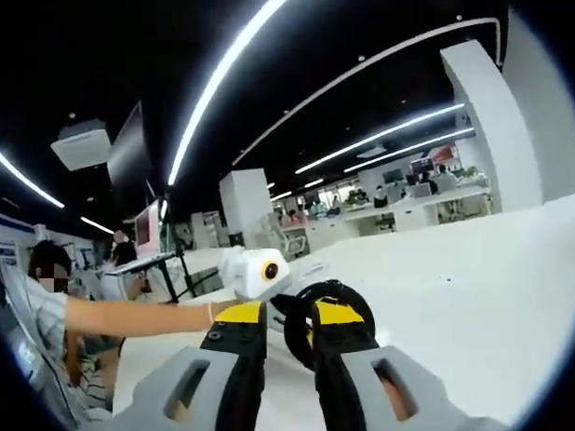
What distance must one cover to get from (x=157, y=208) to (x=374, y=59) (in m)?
2.916

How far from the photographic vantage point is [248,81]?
2196mm

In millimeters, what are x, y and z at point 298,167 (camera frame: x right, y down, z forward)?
(283, -1292, 5112)

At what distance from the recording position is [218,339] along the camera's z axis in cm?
6.8

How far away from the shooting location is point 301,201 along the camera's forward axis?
516.5 cm

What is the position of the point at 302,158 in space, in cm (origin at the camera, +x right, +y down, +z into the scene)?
(40.6, -151.5, 506.2)

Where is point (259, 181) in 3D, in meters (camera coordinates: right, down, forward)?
(-0.742, -0.901, 5.031)

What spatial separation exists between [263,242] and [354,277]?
432.1 centimetres

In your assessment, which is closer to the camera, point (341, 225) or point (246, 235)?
point (341, 225)

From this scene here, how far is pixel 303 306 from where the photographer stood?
0.139m

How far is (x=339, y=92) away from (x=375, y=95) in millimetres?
725

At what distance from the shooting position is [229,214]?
4.982 m

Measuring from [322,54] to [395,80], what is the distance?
56.50 inches

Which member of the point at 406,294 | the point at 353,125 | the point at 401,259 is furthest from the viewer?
the point at 353,125

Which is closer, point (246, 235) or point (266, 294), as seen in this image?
point (266, 294)

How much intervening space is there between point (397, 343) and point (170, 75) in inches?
107.93

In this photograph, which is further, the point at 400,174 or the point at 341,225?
the point at 400,174

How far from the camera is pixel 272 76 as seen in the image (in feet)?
7.175

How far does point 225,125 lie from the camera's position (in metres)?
3.127

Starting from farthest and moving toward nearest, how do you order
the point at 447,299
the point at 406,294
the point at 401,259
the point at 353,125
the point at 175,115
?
the point at 353,125 → the point at 175,115 → the point at 401,259 → the point at 406,294 → the point at 447,299

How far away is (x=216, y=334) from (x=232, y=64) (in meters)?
2.176

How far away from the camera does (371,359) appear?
5.3 cm

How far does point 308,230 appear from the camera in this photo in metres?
3.224
